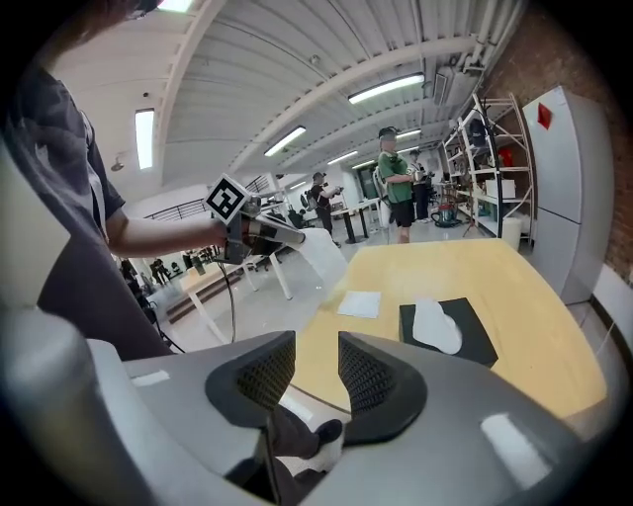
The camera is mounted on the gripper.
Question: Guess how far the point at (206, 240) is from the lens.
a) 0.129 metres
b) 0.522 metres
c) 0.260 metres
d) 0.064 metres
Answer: c

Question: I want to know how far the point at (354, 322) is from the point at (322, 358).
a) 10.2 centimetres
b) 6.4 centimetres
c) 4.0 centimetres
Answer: a

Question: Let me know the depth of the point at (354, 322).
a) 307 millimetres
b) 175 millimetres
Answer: a

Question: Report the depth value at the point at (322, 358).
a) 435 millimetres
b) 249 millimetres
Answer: b

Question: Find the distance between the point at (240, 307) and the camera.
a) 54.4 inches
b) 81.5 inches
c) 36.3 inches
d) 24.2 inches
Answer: b

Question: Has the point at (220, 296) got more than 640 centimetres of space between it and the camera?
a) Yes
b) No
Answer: b

